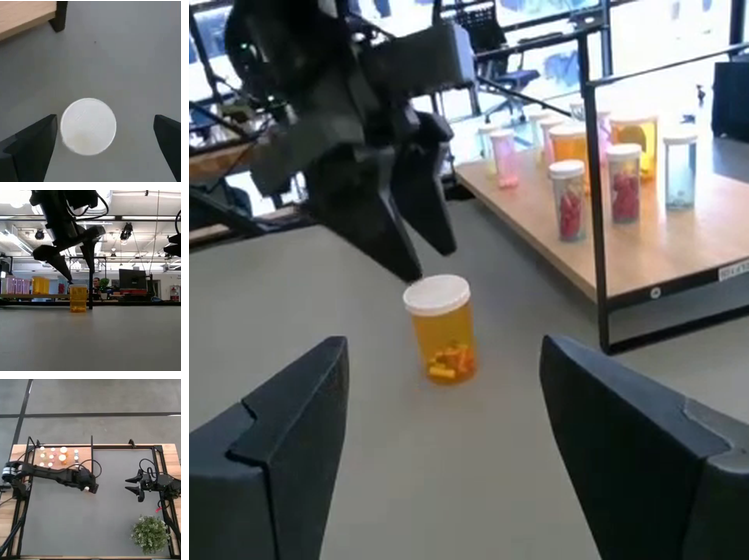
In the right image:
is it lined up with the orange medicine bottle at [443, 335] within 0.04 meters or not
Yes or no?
no
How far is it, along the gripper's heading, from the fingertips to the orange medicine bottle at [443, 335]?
0.207 meters.
